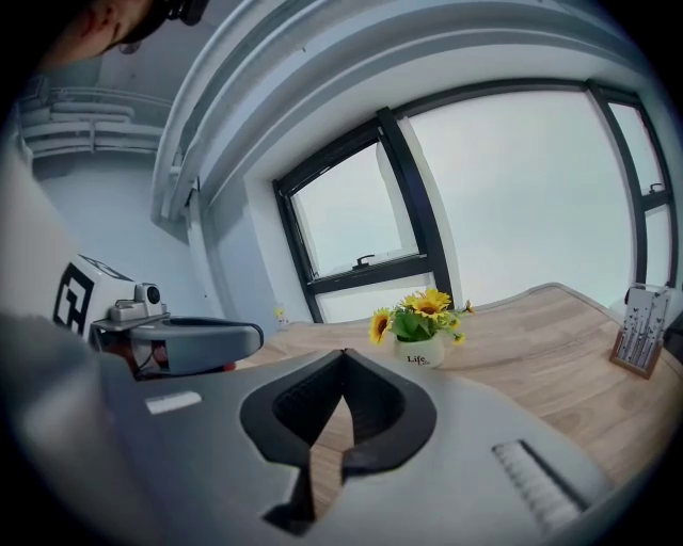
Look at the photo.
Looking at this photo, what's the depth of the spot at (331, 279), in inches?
Somewhere near 42.8 inches.
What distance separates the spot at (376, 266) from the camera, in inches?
Estimated at 37.7 inches.
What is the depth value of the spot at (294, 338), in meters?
Estimated at 0.726 meters.
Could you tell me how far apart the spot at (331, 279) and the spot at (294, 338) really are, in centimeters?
Around 47.5 centimeters.
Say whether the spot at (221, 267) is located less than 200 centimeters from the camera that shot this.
yes
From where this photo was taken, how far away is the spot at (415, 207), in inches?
Depth: 28.5 inches.
